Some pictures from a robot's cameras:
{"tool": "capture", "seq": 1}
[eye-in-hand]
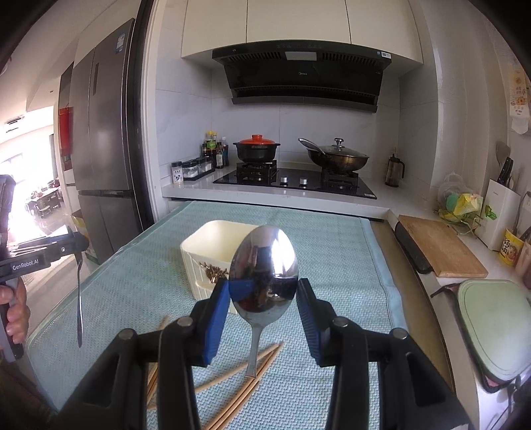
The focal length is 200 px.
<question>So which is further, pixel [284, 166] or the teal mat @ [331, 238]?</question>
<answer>Pixel [284, 166], I'd say.</answer>
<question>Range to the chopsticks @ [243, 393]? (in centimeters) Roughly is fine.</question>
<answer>The depth is 22 cm.</answer>
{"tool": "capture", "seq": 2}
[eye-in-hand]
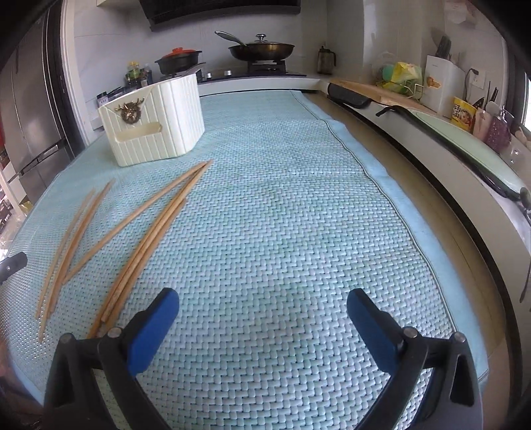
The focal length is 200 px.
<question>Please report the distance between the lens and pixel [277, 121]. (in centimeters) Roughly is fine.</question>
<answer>About 36 cm from the camera.</answer>
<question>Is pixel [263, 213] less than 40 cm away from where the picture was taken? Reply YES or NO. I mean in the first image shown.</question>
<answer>NO</answer>
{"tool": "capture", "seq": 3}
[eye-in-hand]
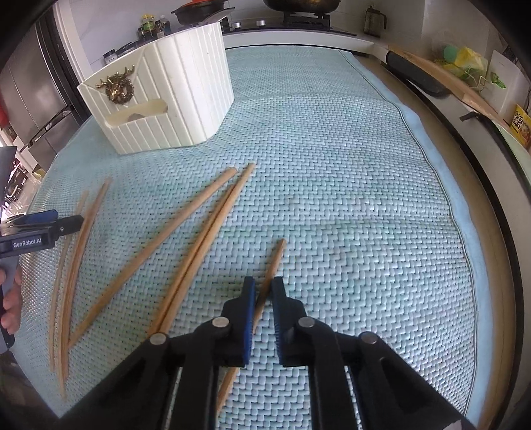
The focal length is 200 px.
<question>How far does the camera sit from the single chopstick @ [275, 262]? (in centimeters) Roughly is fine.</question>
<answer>About 14 cm from the camera.</answer>
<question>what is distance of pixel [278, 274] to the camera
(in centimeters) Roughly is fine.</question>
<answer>Somewhere near 13 cm.</answer>
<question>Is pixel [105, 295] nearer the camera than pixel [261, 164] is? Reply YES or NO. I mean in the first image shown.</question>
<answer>YES</answer>
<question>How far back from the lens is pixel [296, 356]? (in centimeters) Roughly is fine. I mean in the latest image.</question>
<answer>The depth is 7 cm.</answer>
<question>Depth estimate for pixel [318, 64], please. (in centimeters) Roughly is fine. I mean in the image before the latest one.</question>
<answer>Looks like 89 cm.</answer>
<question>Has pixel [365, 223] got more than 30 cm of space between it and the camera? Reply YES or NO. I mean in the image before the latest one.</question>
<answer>NO</answer>
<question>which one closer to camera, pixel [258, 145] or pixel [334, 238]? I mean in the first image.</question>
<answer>Looks like pixel [334, 238].</answer>
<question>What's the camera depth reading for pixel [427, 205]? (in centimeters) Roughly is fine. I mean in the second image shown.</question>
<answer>20 cm from the camera.</answer>
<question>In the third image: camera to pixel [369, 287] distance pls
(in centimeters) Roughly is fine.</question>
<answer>Estimated at 12 cm.</answer>
